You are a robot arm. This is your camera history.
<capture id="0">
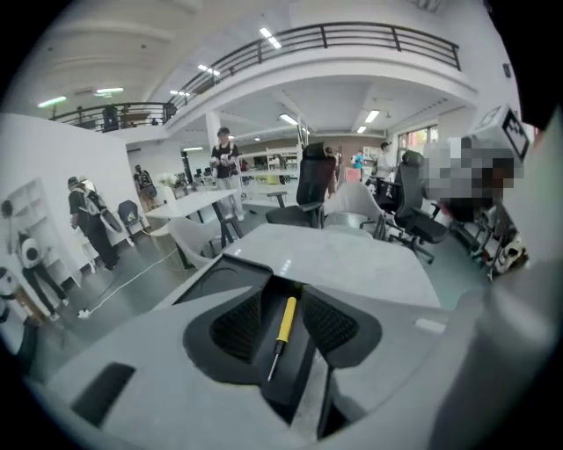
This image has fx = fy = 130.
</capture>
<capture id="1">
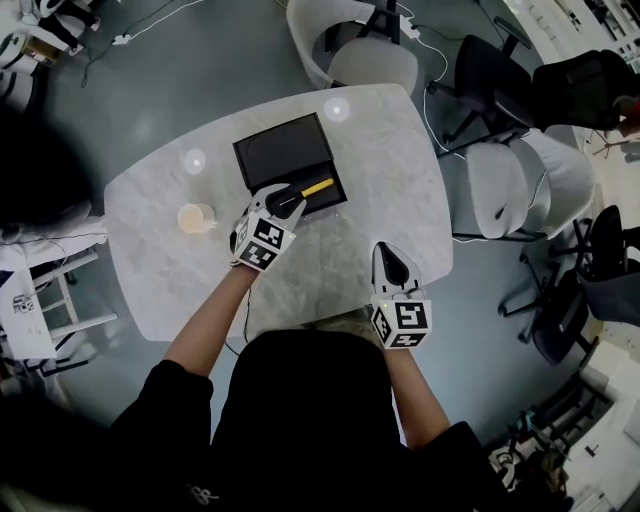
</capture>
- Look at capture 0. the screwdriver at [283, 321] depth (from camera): 219 millimetres
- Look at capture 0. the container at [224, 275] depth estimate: 263 millimetres
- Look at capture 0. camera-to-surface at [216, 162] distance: 1760 millimetres
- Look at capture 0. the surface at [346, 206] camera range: 1141 millimetres
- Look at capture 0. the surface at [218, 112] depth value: 2575 millimetres
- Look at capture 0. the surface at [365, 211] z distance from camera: 1033 millimetres
